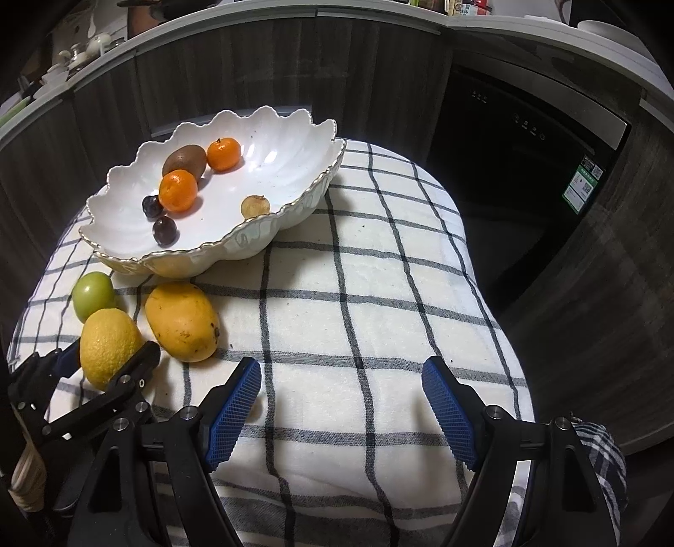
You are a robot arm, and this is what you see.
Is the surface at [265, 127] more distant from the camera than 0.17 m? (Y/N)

Y

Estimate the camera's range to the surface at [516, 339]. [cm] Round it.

41 cm

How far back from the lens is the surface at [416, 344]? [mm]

178 mm

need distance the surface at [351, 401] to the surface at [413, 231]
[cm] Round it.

17 cm

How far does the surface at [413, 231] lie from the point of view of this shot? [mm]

250 mm

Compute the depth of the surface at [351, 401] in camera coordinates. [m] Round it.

0.15 m

